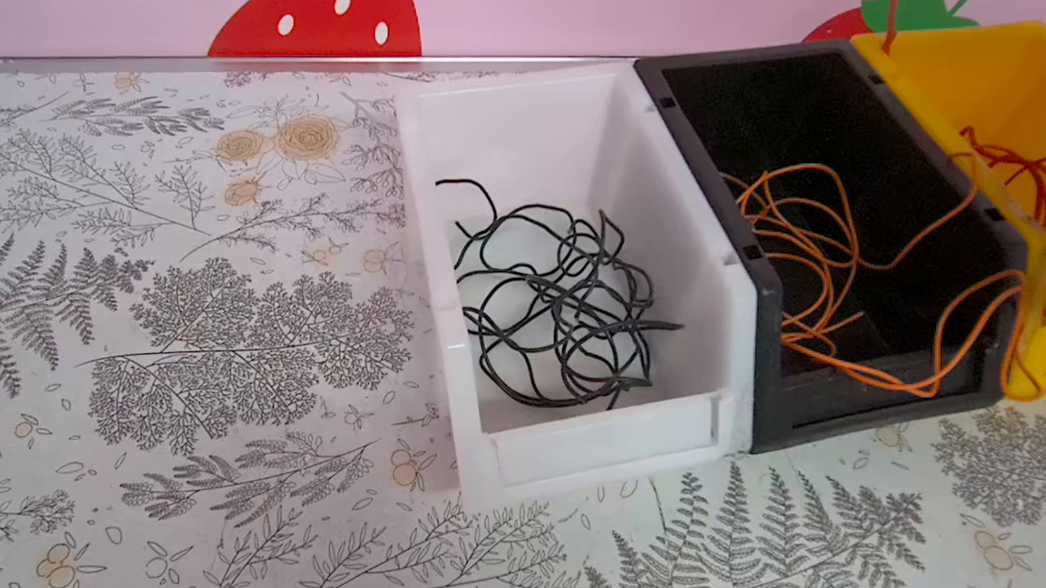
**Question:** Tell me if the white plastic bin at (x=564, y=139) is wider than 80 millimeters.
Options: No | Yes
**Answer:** Yes

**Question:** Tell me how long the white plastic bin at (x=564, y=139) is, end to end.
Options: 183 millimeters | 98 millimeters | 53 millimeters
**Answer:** 183 millimeters

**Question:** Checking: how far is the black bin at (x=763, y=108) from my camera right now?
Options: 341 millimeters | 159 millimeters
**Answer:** 341 millimeters

